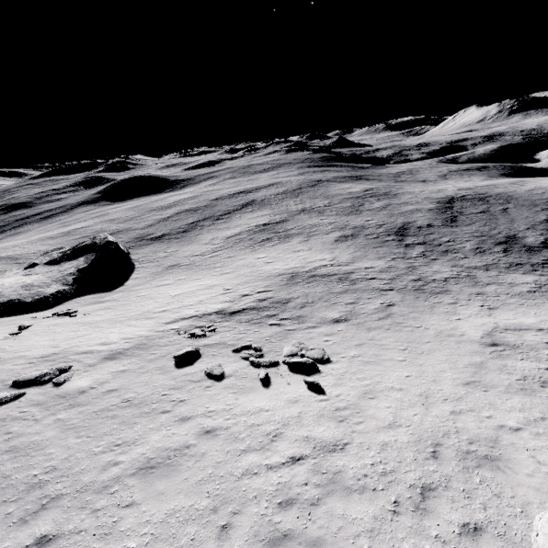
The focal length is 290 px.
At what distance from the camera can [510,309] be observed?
19399 mm

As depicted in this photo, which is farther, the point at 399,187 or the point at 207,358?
the point at 399,187

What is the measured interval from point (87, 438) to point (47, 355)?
28.7 feet

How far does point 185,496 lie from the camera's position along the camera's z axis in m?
7.50

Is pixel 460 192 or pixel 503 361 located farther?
pixel 460 192

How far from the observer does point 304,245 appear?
39075 millimetres

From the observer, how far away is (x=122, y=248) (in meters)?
42.6

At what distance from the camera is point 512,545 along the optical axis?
602 centimetres

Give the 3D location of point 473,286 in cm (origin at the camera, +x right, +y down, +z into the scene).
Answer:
(1620, 96, 2354)

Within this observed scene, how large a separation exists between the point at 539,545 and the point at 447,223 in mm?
40845

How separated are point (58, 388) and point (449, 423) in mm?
15035

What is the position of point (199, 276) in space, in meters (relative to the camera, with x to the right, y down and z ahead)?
(-8.34, 0.19, 33.07)

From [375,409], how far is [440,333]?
8489 millimetres

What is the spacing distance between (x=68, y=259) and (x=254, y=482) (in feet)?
149

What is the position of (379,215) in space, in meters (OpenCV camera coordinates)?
(17.01, -9.50, 46.85)

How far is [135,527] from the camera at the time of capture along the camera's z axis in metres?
6.86

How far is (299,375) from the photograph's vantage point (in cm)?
1281

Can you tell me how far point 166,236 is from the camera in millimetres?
59824

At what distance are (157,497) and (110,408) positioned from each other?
190 inches

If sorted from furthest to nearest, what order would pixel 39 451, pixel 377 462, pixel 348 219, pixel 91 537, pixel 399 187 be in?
pixel 399 187 > pixel 348 219 > pixel 39 451 > pixel 377 462 > pixel 91 537

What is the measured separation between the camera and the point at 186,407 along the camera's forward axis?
10.9 metres

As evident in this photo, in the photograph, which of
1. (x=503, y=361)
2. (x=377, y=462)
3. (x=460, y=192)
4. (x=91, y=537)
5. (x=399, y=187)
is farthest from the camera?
(x=399, y=187)

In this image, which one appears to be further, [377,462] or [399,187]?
[399,187]
